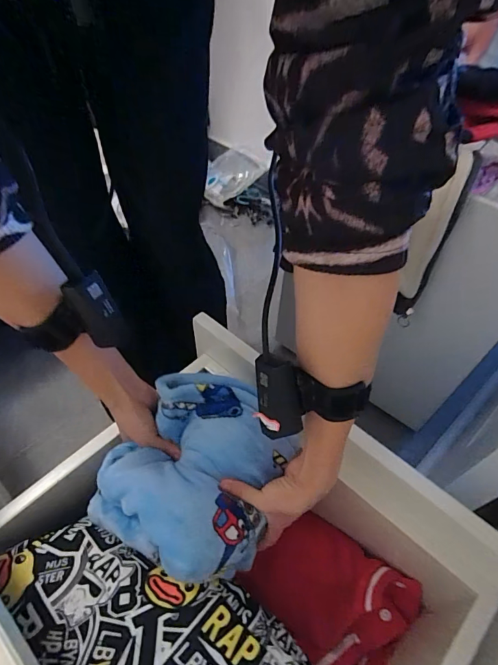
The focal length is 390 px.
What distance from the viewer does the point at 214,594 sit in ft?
1.284

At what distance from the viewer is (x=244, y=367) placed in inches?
22.40

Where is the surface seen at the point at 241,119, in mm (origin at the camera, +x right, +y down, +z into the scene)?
(-25, -650, 1303)

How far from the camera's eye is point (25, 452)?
79.9cm

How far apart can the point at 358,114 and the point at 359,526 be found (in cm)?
47.9

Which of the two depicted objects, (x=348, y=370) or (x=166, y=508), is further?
(x=166, y=508)

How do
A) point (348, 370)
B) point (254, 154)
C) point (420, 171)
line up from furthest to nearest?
point (254, 154), point (348, 370), point (420, 171)

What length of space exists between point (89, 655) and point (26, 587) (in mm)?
95

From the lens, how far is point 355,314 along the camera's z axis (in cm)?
27.2

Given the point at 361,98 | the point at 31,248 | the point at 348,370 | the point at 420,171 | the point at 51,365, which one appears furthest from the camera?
the point at 51,365

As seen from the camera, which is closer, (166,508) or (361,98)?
(361,98)

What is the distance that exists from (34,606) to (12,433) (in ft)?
1.839

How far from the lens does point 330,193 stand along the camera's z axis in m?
0.226

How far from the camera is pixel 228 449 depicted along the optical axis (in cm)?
40.4

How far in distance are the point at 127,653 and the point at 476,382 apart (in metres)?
0.911

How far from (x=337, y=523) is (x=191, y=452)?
10.36 inches

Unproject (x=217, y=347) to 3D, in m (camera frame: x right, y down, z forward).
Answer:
(-0.047, 0.026, 0.573)

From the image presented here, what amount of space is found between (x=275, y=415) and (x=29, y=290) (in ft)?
0.766

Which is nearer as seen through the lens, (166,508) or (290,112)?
(290,112)

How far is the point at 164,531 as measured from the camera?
33.8 centimetres

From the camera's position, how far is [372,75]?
0.623 feet

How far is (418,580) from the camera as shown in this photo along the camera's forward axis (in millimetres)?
448

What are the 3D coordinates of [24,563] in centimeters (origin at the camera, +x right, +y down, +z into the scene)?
(-23.7, 24.4, 37.1)
